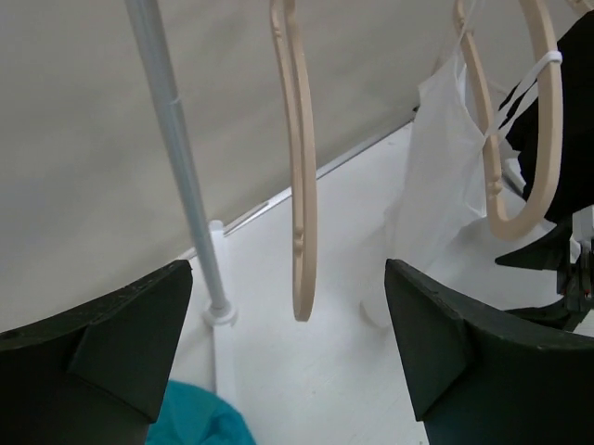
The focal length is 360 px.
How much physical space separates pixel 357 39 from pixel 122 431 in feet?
2.426

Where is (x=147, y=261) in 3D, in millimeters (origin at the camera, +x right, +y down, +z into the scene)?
(-289, 65, 684)

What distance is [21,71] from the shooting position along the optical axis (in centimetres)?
37.4

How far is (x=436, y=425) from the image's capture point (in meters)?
0.095

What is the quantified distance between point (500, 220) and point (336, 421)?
42.4 cm

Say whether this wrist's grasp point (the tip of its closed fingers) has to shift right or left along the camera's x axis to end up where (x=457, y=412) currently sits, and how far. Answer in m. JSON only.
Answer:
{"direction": "right", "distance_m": 0.042}

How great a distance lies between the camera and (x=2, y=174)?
420 mm

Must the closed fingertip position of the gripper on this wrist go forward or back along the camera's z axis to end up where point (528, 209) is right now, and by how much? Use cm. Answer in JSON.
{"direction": "forward", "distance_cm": 10.0}

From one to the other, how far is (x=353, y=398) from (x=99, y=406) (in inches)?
22.00

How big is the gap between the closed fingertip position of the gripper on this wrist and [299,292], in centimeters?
7.2

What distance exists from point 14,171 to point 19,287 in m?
0.202

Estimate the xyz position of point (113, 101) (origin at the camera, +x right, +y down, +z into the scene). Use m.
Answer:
(-0.235, -0.160, 0.455)

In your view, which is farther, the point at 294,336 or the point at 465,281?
the point at 465,281

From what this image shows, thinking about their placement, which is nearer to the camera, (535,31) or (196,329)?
(535,31)

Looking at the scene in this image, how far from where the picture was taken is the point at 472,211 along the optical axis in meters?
0.383

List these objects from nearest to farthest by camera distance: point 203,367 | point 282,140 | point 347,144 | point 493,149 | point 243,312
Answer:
point 493,149, point 203,367, point 243,312, point 282,140, point 347,144

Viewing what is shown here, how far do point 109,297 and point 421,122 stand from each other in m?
0.526

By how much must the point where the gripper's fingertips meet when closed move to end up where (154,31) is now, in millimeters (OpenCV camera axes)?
(-91, -146, 89)

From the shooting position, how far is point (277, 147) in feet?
2.406

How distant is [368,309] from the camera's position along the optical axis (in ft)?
2.096

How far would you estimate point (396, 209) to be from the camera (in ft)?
2.511

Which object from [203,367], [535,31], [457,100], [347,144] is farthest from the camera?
[347,144]

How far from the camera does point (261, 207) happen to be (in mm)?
784

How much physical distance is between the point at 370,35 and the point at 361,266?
1.482 feet

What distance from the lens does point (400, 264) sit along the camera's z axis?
132 millimetres

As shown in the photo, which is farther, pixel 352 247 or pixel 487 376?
pixel 352 247

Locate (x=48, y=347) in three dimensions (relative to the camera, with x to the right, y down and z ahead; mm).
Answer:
(-47, 23, 68)
